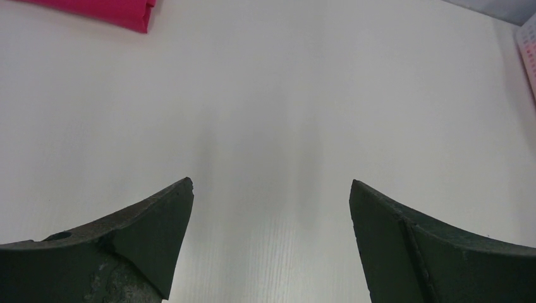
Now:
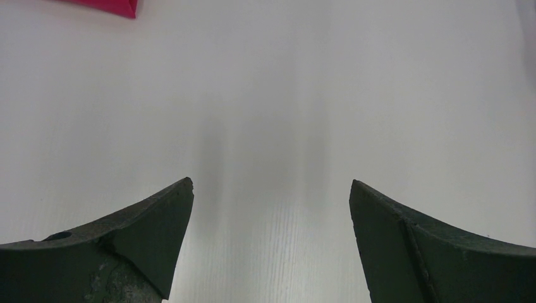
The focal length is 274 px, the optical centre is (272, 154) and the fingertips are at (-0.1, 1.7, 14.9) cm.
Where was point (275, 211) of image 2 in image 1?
[271, 215]
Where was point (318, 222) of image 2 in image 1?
[313, 227]
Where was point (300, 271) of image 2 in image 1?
[297, 276]
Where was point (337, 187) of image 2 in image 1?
[330, 192]
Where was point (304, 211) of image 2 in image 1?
[299, 215]
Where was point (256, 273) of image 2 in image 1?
[253, 276]
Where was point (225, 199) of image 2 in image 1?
[222, 203]
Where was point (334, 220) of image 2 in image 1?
[328, 224]
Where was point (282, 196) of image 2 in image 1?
[277, 201]
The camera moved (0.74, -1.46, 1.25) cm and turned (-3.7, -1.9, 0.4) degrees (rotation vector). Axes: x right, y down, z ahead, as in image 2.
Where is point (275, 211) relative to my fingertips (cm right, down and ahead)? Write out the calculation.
In image 1: (271, 215)
Lens distortion: small
Corrected for the turn = (271, 215) rotated by (3.7, 1.9, -0.4) degrees = (280, 197)
Parallax in y = 197 - 211 = -14 px
Pixels from centre = 197 - 154 = 43 px
Depth = (focal length * move down - pixels from centre * move ahead) / parallax = (274 * (-1.46) - 43 * 1.25) / (-14) = (-400.04 - 53.75) / (-14) = -453.79 / (-14) = 32.4 cm
Right of the camera = (x - centre x) * depth / focal length = (275 - 272) * 32.4 / 274 = 0.4 cm
Down from the camera = (y - centre y) * depth / focal length = (211 - 154) * 32.4 / 274 = 6.7 cm
From the fingertips = (right, down, depth) - fingertips = (0.4, 6.7, 32.4) - (-0.1, 1.7, 14.9) = (0.5, 5.0, 17.5) cm
Between the fingers? no
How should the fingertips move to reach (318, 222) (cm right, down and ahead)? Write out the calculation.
In image 1: (313, 227)
Lens distortion: small
Corrected for the turn = (313, 227) rotated by (3.7, 1.9, -0.4) degrees = (322, 208)
Parallax in y = 208 - 222 = -14 px
Pixels from centre = 208 - 154 = 54 px
Depth = (focal length * move down - pixels from centre * move ahead) / parallax = (274 * (-1.46) - 54 * 1.25) / (-14) = (-400.04 - 67.5) / (-14) = -467.54 / (-14) = 33.4 cm
Right of the camera = (x - centre x) * depth / focal length = (318 - 272) * 33.4 / 274 = 5.6 cm
Down from the camera = (y - centre y) * depth / focal length = (222 - 154) * 33.4 / 274 = 8.3 cm
From the fingertips = (right, down, depth) - fingertips = (5.6, 8.3, 33.4) - (-0.1, 1.7, 14.9) = (5.7, 6.6, 18.5) cm
Between the fingers? no
